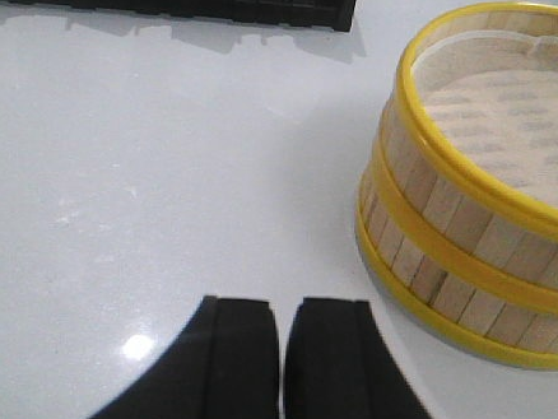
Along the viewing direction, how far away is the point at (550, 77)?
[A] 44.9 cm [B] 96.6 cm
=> [A] 44.9 cm
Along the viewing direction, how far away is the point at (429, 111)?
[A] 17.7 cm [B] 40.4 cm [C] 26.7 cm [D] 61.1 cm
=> [B] 40.4 cm
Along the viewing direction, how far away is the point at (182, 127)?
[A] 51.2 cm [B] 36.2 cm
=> [A] 51.2 cm
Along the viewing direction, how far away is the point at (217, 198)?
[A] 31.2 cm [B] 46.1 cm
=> [B] 46.1 cm
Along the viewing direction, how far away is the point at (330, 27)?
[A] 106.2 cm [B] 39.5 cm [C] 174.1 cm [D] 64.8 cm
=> [D] 64.8 cm
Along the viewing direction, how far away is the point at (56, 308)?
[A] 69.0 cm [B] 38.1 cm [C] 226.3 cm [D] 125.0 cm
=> [B] 38.1 cm
